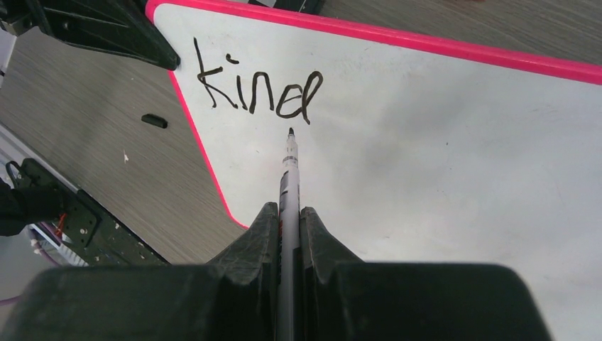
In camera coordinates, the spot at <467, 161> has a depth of 0.18 meters.
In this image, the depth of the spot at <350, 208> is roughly 0.27 meters.
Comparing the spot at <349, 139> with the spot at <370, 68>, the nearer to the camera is the spot at <370, 68>.
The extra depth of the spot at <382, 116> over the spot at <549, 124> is 0.04 meters.
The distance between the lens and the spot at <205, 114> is 0.25 meters.
